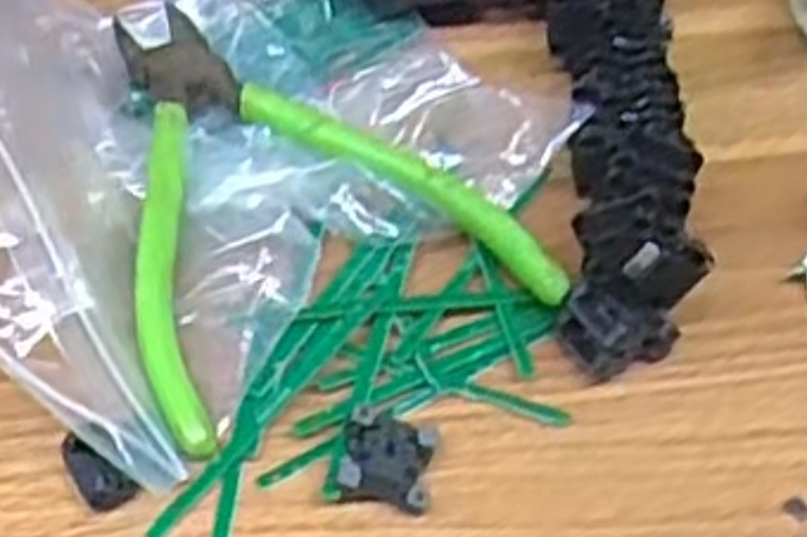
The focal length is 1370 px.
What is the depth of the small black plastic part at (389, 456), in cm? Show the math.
Edge pixels: (329, 475), (428, 494)
Real size ≈ 2.3 cm
Size in pixels = sqrt((428 - 329)^2 + (494 - 475)^2) = 101 px
Depth = focal length * real size / size in pixels = 1370 * 2.3 / 101 = 31.2 cm
